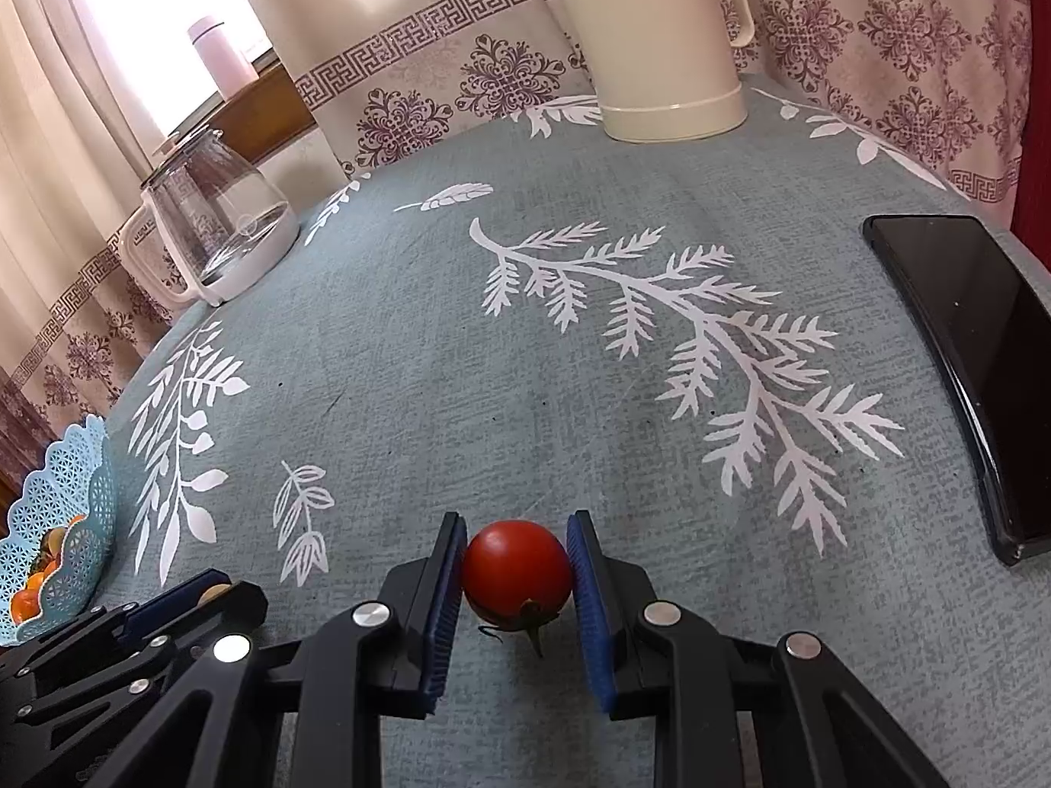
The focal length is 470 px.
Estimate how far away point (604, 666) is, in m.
0.068
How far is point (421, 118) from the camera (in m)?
0.532
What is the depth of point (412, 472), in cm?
17.9
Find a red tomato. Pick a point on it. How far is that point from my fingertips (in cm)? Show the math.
Where the fingertips would meet: pixel (520, 535), depth ≈ 12.9 cm
Red tomato: pixel (517, 569), depth ≈ 10.1 cm
Forward = object depth − fingertip depth = 10.1 − 12.9 = -2.8 cm
Right of the fingertips ≈ -0.1 cm
Down from the fingertips ≈ 0.0 cm
Total distance = √(forward² + right² + down²) = √((-2.8)² + (-0.1)² + 0.0²) = 2.8 cm
